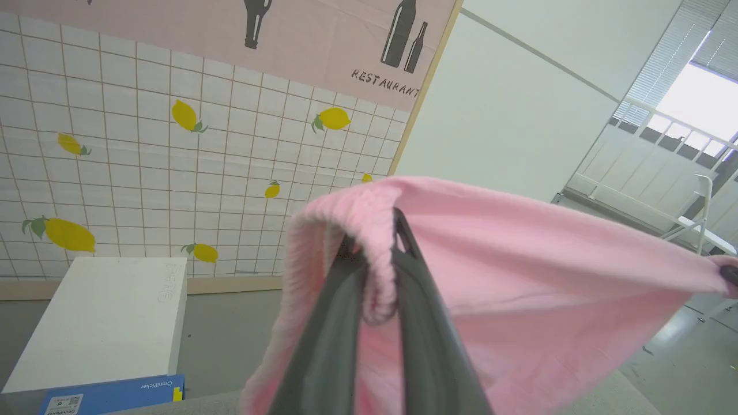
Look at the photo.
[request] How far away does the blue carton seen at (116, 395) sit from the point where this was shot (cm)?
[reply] 41.3 cm
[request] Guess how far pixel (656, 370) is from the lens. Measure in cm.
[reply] 115.3 cm
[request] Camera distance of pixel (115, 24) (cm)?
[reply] 41.5 cm
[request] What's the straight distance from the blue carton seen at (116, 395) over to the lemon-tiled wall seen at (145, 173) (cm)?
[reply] 38.1 cm
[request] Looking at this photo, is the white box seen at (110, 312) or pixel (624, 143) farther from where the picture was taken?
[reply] Pixel (624, 143)
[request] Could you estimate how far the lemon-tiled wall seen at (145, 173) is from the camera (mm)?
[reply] 549 mm
